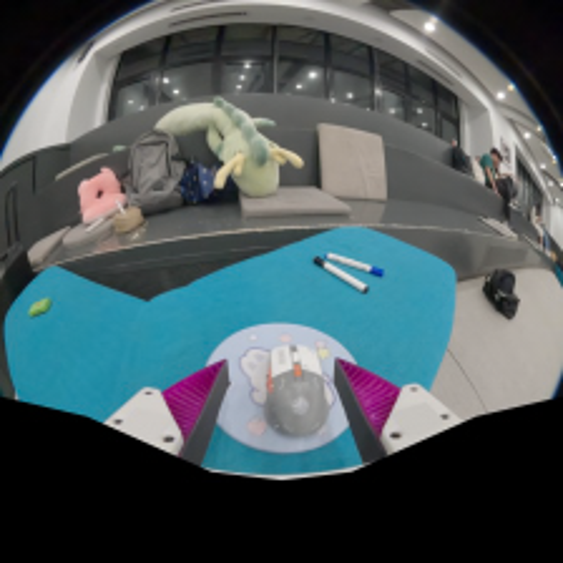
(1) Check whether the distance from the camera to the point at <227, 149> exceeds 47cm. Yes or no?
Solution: Yes
